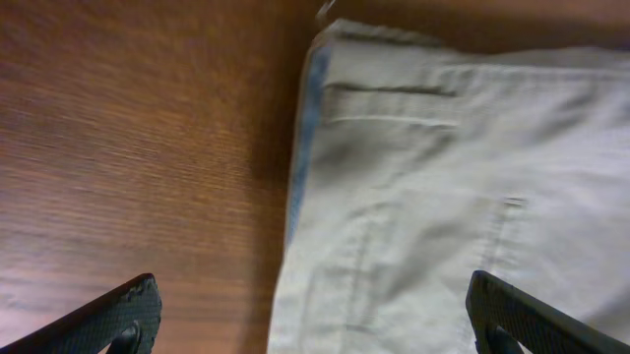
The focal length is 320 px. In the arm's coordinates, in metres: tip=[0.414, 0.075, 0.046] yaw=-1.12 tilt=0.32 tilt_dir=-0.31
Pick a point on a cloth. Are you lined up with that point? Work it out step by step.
Cloth: pixel (436, 124)
Spot straight below the gripper: (290, 233)
Error right in the image ≈ 0.062 m
Error up in the image ≈ 0.047 m
Image right, in the arm's axes = (cos(yaw), sin(yaw)) = (cos(-1.12), sin(-1.12)) = (0.436, -0.900)
Image up, in the arm's axes = (-sin(yaw), cos(yaw)) = (0.900, 0.436)
Move = error right × image right + error up × image up = 0.062 × (0.436, -0.900) + 0.047 × (0.900, 0.436) = (0.069, -0.035) m
Goal = tip + move = (0.414, 0.075) + (0.069, -0.035) = (0.483, 0.040) m
Length of the move = √(0.069² + (-0.035)²) = 0.077 m
Lined up (within 0.02 m)? 0.077 ≥ 0.02, so no
